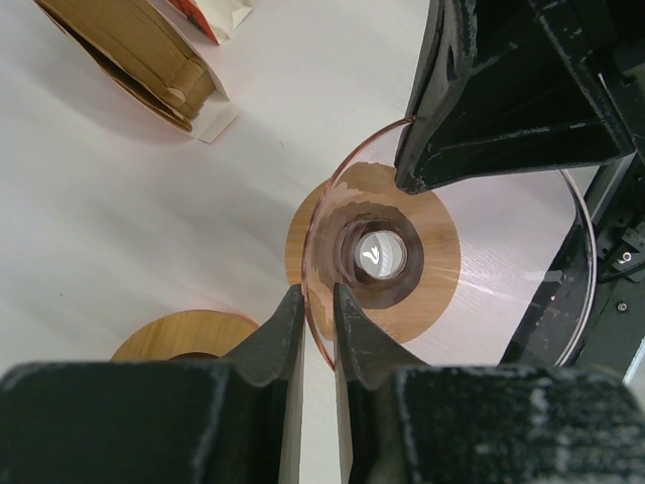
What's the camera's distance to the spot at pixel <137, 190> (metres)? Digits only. 0.386
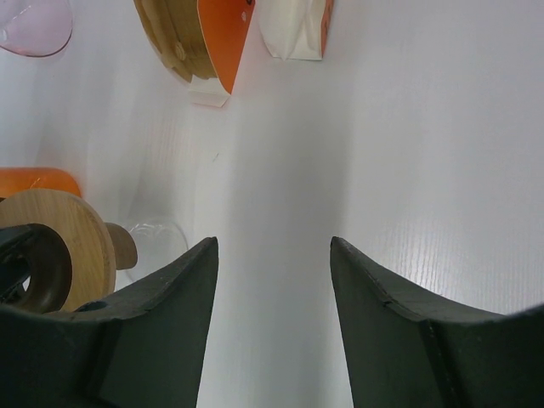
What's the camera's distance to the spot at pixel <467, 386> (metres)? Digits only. 0.048
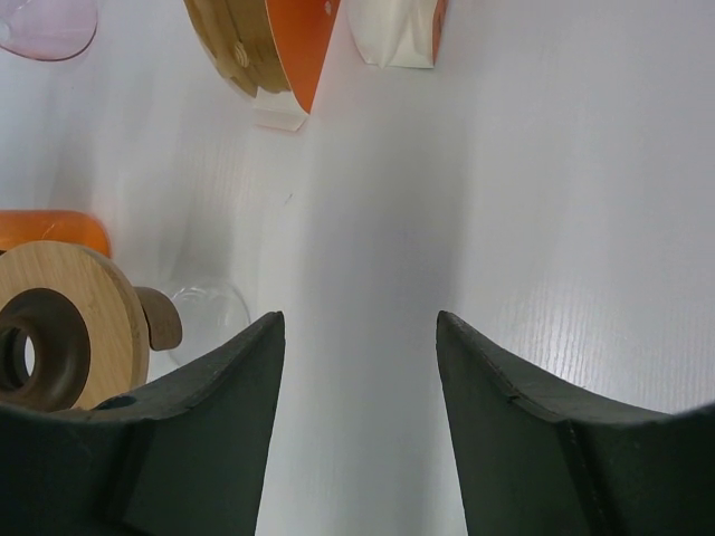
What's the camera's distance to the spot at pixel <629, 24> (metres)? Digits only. 0.295
